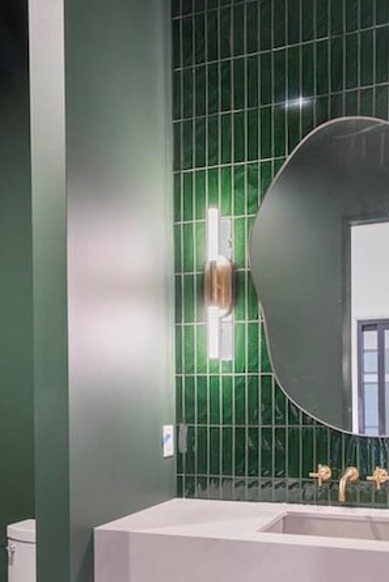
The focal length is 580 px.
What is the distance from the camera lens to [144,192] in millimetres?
2115

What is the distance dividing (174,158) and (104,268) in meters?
0.70

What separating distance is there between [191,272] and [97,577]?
1135mm

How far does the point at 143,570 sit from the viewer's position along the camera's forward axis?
155 cm

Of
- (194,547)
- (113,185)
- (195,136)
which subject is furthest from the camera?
(195,136)

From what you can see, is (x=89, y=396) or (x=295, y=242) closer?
(x=89, y=396)

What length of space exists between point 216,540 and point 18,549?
0.98 m

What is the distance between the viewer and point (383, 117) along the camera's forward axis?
2.03 meters

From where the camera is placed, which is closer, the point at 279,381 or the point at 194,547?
the point at 194,547

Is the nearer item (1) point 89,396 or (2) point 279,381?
(1) point 89,396

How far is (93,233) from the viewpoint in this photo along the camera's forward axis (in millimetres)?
1777

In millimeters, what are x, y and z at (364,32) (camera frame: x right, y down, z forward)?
(577, -840, 2105)

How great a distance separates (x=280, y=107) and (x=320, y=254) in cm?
54

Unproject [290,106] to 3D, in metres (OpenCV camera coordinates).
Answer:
(0.34, -0.62, 2.18)

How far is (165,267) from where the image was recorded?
7.29 ft

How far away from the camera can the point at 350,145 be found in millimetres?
2066

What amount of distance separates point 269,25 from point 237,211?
2.12 ft

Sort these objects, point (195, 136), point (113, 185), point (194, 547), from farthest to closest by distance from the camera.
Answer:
point (195, 136)
point (113, 185)
point (194, 547)

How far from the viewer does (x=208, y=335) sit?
2149 mm

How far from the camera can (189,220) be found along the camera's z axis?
2279 millimetres

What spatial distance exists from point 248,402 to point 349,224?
0.71m

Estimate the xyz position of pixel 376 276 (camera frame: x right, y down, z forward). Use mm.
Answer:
(609, -40, 1937)

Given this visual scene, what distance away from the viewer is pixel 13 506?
2452mm
